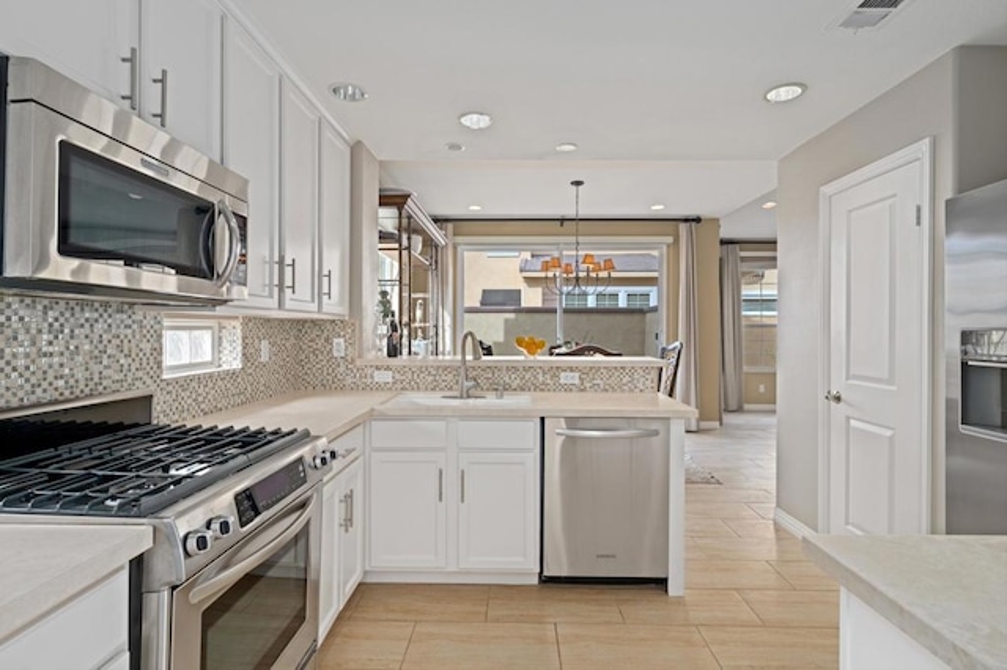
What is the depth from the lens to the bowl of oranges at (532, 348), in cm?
399.3
